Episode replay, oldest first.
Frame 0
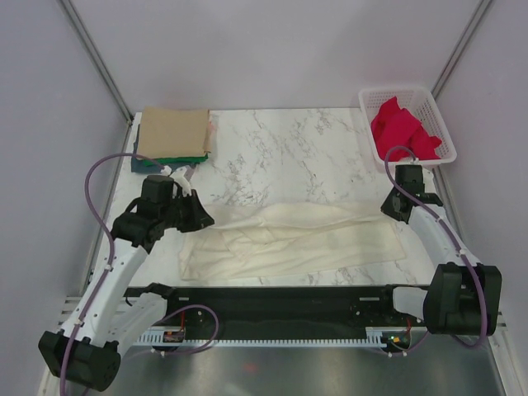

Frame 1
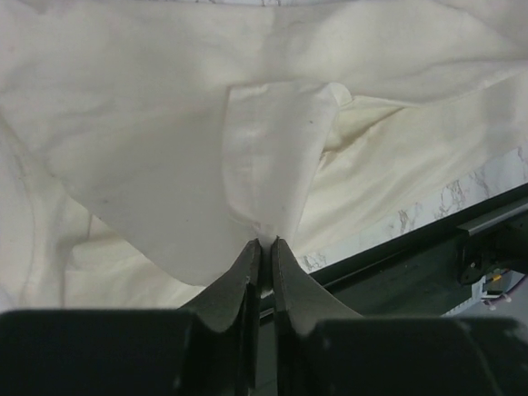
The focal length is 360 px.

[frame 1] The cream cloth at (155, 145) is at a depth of 276 millimeters.
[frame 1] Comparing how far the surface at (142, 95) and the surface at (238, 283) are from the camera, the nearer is the surface at (238, 283).
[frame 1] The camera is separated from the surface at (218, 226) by 268 millimeters.
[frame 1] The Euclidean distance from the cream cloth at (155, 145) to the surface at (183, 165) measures 26 millimeters.
